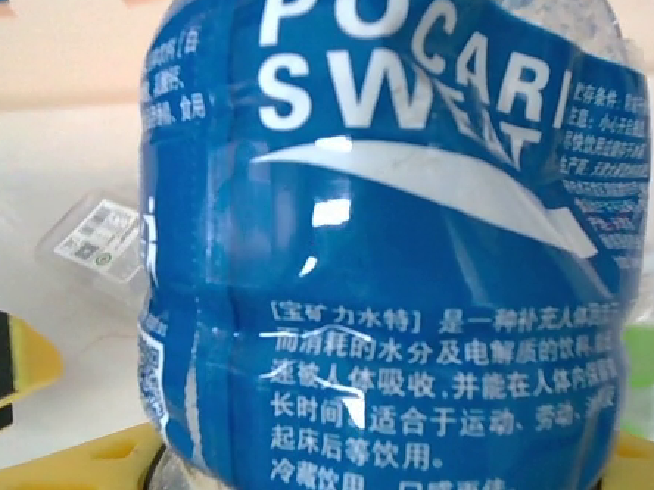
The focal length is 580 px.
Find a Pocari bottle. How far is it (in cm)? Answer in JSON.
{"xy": [391, 262], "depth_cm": 6.0}
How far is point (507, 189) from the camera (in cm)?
6.4
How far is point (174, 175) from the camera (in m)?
0.068
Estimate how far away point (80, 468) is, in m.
0.074
